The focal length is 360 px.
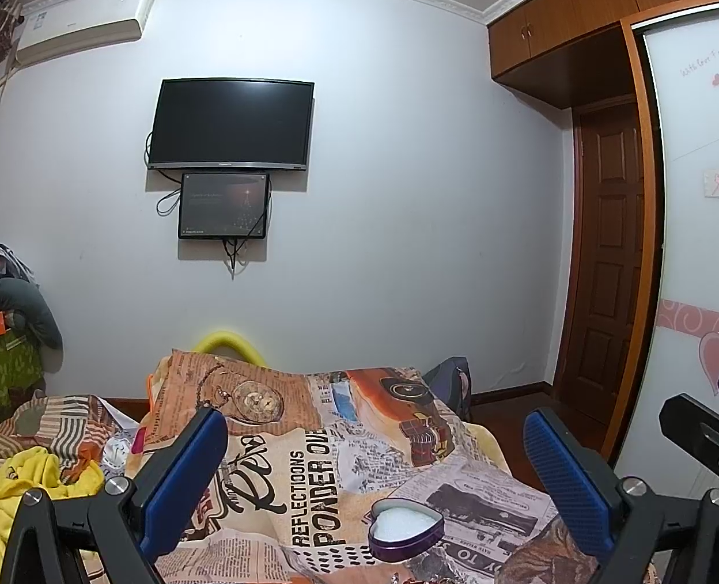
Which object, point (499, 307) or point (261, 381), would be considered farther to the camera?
point (499, 307)

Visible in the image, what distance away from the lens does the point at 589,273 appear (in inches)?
75.52

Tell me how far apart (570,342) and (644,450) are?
1.206 meters

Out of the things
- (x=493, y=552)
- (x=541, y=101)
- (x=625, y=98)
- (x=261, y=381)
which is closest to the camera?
(x=493, y=552)

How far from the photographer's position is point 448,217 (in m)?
1.840

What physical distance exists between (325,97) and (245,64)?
1.465ft

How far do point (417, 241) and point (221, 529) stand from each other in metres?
1.632

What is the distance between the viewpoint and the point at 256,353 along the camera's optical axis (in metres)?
1.627

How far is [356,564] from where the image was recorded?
33.5 cm

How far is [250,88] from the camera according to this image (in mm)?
1381

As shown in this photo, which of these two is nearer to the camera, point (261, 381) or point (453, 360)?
point (261, 381)

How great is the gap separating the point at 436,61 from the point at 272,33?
92.7cm

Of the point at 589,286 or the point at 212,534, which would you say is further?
the point at 589,286

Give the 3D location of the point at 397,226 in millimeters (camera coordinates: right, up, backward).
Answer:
(188, 333, -1759)

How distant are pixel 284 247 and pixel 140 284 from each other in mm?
717

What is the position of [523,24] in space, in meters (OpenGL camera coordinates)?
(0.908, 1.560, -1.437)

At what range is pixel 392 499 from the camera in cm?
43.6

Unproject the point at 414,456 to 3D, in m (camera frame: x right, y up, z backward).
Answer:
(0.103, -0.314, -0.620)

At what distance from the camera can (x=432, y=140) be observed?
175.1 cm

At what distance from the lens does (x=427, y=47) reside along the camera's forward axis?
1664mm

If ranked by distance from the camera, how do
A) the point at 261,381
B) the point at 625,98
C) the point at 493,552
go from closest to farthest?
the point at 493,552
the point at 261,381
the point at 625,98

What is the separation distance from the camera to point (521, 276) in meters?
2.050

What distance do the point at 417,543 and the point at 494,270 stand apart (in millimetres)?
1839
